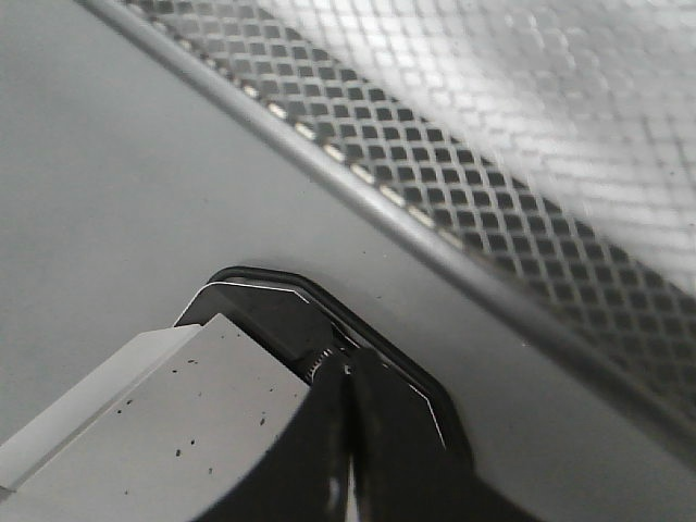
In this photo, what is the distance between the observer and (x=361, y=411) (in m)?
0.089

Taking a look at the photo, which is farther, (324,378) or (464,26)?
(464,26)

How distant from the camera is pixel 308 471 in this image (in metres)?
0.071

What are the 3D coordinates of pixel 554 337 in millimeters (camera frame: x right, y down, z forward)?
(73, 31, 188)

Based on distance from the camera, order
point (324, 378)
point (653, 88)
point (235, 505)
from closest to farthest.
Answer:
point (235, 505) → point (324, 378) → point (653, 88)

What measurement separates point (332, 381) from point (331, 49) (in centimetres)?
14.3

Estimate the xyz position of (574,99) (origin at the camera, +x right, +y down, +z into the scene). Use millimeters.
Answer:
(76, -49, 179)

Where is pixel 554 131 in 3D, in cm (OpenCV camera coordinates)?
(7.0, -3.9, 18.0)

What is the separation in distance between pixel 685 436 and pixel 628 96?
0.377 ft

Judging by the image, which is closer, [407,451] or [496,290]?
[407,451]

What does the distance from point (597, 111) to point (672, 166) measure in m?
0.029

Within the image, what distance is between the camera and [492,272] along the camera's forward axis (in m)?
0.192

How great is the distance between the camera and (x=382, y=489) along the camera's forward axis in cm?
6.6

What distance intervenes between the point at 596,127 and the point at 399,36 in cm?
7.4

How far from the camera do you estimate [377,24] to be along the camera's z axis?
0.193 metres

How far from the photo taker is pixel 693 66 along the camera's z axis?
6.73 inches

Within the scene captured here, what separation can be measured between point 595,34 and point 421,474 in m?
0.163

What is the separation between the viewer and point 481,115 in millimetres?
186

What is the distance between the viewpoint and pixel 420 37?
190 millimetres

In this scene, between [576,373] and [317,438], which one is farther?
[576,373]

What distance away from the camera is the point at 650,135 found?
0.174 metres

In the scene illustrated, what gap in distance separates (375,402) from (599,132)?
134mm

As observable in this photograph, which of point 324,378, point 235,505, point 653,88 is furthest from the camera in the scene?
point 653,88
